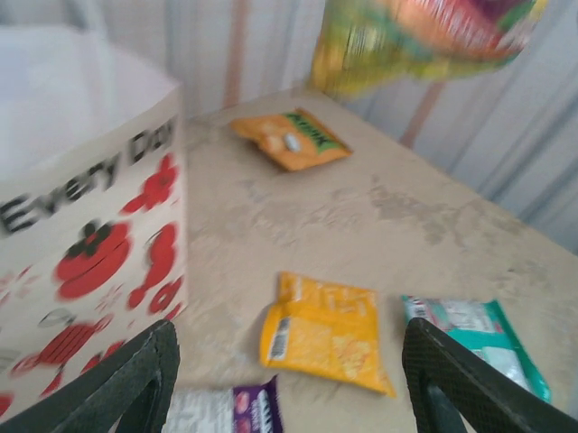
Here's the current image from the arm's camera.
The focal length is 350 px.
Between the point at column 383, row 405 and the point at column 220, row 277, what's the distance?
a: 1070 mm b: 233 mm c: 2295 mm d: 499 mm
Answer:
b
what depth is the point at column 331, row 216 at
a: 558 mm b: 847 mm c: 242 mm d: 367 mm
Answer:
a
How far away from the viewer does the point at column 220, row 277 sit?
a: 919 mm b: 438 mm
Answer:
b
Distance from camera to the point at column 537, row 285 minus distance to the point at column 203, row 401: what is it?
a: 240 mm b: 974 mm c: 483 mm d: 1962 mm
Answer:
a
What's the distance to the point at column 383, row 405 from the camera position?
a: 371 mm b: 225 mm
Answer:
a
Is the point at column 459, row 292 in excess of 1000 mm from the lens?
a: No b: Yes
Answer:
a
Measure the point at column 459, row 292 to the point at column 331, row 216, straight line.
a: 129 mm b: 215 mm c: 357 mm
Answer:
b
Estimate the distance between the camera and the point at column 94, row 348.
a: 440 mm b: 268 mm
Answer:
b
